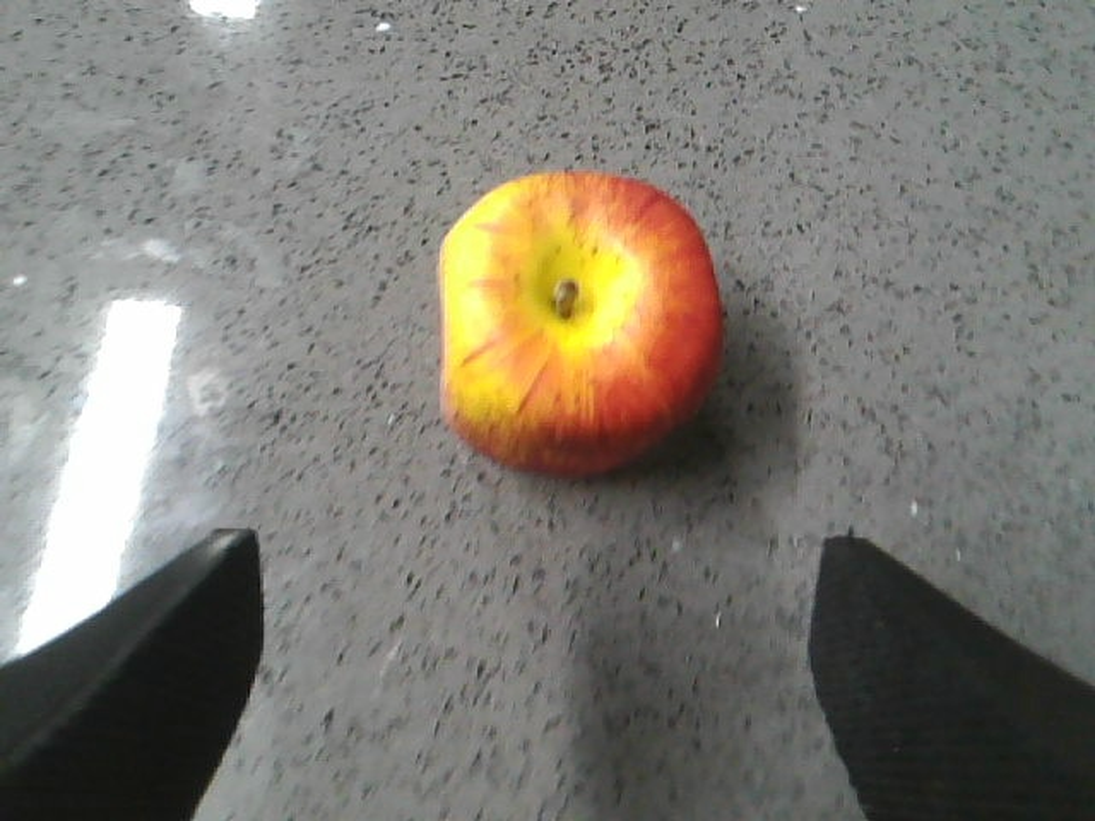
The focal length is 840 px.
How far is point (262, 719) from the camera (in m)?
0.219
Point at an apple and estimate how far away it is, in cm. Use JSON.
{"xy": [584, 308], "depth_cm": 18.7}
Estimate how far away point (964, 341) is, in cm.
25.3
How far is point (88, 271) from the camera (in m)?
0.251
